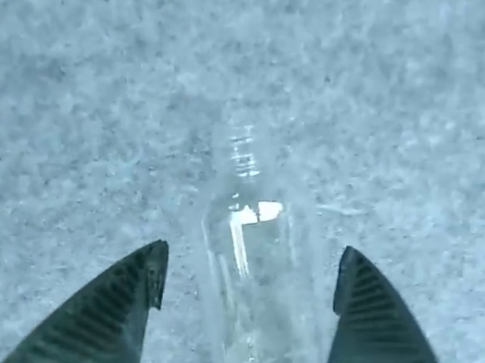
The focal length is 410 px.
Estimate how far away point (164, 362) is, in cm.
16.4
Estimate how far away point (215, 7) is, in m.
0.13
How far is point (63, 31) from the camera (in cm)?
13.4
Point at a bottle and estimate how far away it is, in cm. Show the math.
Location: (256, 283)
Edge pixels: (200, 253), (312, 247)
Apparent size = √((312 - 200)² + (253 - 247)²) = 112 px
Real size ≈ 4.2 cm
Distance from the camera = focal length × real size / apparent size = 410 × 4.2 / 112 = 15.4 cm
